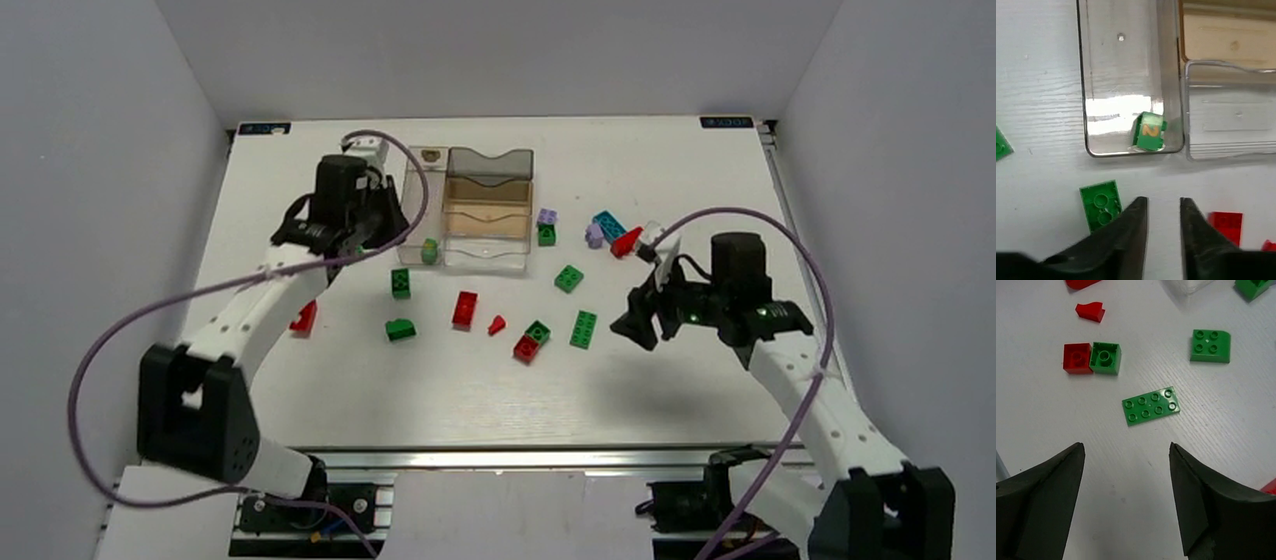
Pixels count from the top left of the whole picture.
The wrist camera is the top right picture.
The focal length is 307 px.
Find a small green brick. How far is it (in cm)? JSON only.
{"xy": [1101, 204], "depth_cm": 27.2}
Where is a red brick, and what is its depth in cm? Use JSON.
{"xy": [1227, 226], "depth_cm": 10.2}
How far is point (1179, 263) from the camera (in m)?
0.312
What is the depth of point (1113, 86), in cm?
29.0
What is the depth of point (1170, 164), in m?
0.307
